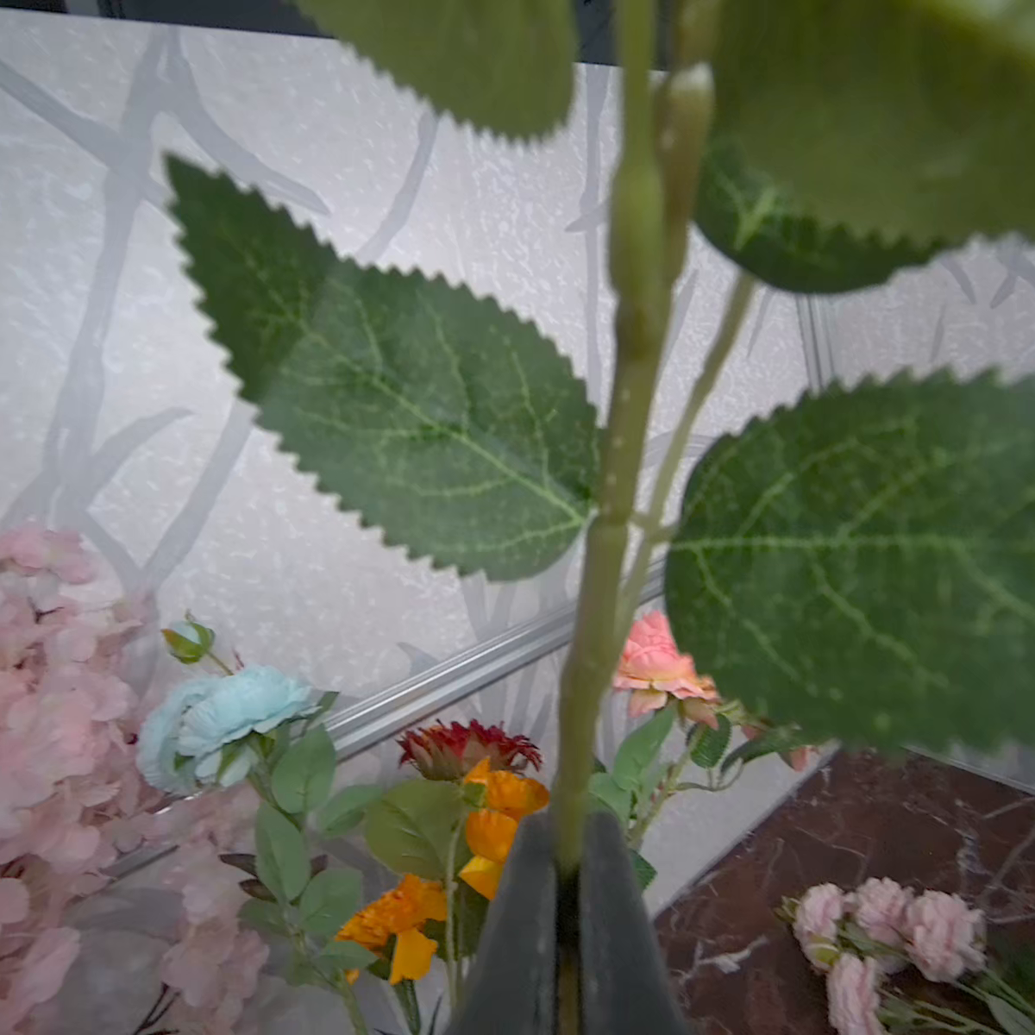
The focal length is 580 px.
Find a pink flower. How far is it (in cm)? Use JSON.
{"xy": [945, 925], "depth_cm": 54.3}
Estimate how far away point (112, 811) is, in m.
0.391
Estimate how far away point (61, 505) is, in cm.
43.4
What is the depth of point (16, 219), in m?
0.417
